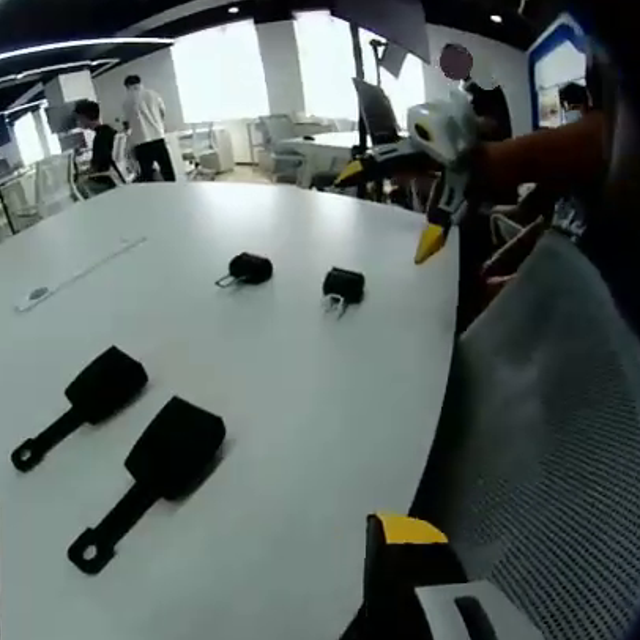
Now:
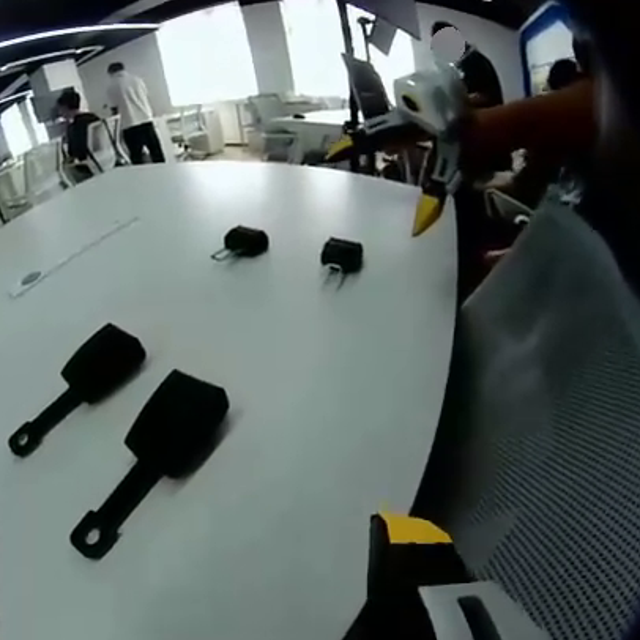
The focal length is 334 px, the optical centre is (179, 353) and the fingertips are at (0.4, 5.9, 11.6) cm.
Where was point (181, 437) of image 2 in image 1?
[179, 461]
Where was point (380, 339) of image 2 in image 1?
[378, 370]
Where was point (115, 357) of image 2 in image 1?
[118, 380]
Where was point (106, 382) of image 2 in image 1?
[108, 404]
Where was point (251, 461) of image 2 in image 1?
[247, 485]
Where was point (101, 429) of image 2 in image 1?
[102, 449]
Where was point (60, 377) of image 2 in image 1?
[64, 396]
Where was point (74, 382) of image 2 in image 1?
[77, 402]
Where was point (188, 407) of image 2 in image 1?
[186, 433]
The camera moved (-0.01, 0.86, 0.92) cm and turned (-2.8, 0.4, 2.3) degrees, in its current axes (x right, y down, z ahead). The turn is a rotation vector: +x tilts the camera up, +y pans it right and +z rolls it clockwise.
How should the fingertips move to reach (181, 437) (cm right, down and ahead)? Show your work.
In image 1: (179, 461)
Lens distortion: small
With the camera's turn undone = (179, 461) rotated by (2.8, -0.4, -2.3) degrees = (181, 443)
Disparity in y = 443 − 437 = 6 px, too small to triangulate
Depth ≈ 22.9 cm
Right of the camera ≈ 0.2 cm
Down from the camera ≈ 5.9 cm
Offset = (right, down, depth) − fingertips = (0.2, 5.9, 22.9) − (0.4, 5.9, 11.6) = (-0.2, 0.0, 11.3) cm
Between the fingers? no
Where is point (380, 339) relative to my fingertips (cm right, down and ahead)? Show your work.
In image 1: (378, 370)
Lens distortion: too large to triangulate
Depth ≈ 28.4 cm
Right of the camera ≈ 19.6 cm
Down from the camera ≈ -1.3 cm
Offset = (right, down, depth) − fingertips = (19.6, -1.3, 28.4) − (0.4, 5.9, 11.6) = (19.2, -7.2, 16.8) cm
Between the fingers? no
